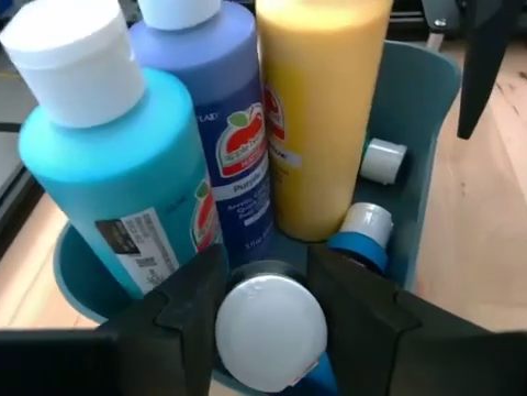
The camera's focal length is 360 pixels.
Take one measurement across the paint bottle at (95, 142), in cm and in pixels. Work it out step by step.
Physical size ≈ 4.7 cm
Opposite edges: (42, 185), (176, 78)
Apparent size = √((176 - 42)² + (185 - 78)²) = 171 px
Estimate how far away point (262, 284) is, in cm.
8.6
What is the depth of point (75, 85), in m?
0.080
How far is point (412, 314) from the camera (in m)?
0.063
